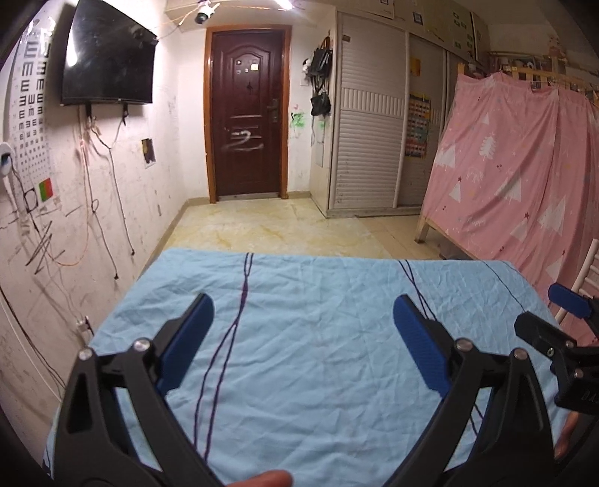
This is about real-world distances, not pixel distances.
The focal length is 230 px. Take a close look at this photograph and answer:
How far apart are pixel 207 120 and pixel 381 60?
180.9 cm

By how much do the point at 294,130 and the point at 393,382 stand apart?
2.510m

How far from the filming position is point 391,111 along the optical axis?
5.953ft

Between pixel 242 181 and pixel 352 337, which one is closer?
pixel 352 337

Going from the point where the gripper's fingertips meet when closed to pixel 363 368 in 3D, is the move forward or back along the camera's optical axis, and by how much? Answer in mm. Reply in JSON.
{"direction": "forward", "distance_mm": 32}

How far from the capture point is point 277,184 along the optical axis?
102.64 inches

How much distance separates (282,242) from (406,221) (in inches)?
52.89

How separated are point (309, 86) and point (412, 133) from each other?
118.5cm

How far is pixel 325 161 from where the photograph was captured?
204.0 cm

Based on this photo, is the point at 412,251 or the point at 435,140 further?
the point at 435,140

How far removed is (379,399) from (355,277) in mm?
152

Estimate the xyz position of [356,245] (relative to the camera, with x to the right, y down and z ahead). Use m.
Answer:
(0.424, 0.071, 1.793)

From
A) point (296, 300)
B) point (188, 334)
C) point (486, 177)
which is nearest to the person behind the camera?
point (188, 334)

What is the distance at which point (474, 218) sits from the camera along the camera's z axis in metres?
1.240

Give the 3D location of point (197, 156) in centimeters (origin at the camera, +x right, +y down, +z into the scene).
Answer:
(-113.8, -86.7, 221.5)

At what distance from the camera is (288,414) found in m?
0.126

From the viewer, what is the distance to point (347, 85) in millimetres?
1633

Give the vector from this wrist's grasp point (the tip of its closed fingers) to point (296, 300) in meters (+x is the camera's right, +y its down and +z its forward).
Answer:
(-0.006, 0.031, 0.102)

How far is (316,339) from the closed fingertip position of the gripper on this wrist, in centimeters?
8.2

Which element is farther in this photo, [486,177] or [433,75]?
[433,75]

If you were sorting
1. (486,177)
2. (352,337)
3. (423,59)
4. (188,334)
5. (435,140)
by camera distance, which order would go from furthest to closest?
(435,140), (423,59), (486,177), (352,337), (188,334)

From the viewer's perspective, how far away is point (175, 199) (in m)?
2.022

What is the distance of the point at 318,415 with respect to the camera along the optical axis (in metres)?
0.126

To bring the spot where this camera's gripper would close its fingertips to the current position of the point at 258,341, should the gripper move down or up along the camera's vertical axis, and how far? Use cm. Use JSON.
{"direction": "down", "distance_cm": 5.6}

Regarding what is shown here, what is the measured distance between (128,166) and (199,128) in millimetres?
1209

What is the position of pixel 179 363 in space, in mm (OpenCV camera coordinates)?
(-47, 49, 69)

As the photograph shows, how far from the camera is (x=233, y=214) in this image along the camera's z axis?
2.234 meters
